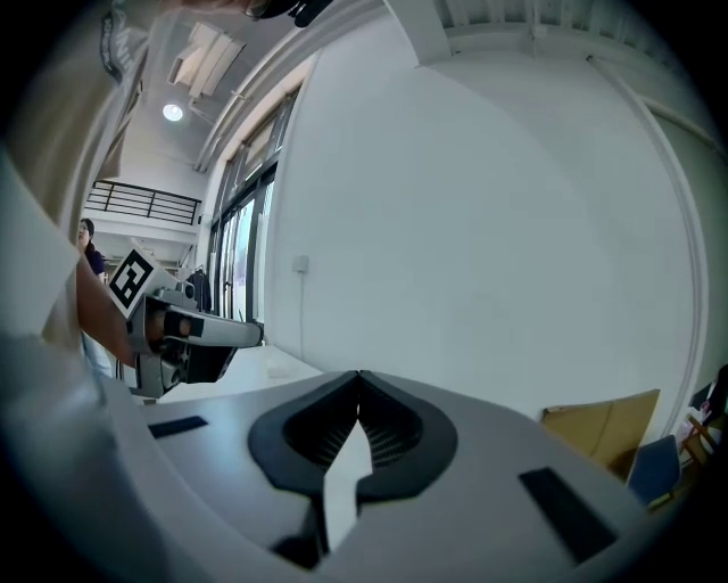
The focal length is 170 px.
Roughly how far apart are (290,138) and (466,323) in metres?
1.66

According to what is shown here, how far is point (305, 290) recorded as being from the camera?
0.84 meters

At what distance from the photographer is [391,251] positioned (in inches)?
23.92

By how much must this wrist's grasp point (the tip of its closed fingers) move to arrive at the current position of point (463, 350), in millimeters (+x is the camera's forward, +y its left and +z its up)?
(368, -311, -136)

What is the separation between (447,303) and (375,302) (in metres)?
0.25

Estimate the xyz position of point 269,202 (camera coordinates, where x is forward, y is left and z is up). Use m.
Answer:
(1.734, 1.125, 1.018)

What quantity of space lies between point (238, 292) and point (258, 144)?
2.53 meters

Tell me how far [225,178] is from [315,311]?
180.45 inches

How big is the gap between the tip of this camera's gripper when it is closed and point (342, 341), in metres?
0.63

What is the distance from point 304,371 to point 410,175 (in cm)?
88.3

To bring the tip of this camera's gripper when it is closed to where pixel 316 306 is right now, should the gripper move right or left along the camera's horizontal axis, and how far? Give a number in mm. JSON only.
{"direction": "left", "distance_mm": 223}

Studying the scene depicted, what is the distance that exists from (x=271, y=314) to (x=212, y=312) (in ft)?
9.23

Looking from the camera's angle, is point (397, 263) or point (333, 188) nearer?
point (397, 263)

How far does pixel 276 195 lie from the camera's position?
101.3 cm

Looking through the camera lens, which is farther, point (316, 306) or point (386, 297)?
point (316, 306)

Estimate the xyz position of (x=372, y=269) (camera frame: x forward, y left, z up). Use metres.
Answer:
(0.648, -0.027, 0.076)

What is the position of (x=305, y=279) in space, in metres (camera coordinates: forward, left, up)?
(0.845, 0.304, 0.049)

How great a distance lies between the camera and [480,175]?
1.460 ft

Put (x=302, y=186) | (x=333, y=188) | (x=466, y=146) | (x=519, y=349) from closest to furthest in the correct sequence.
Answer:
(x=519, y=349) → (x=466, y=146) → (x=333, y=188) → (x=302, y=186)

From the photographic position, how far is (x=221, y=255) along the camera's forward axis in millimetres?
2518

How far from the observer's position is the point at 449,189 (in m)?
0.50

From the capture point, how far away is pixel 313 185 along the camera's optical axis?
844 millimetres

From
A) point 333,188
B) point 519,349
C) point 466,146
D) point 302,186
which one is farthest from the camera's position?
point 302,186

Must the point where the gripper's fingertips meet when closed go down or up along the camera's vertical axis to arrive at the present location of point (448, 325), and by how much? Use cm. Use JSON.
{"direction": "down", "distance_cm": 5.9}

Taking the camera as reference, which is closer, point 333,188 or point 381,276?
point 381,276

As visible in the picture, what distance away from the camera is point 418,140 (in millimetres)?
551

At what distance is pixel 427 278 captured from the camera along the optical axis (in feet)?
1.78
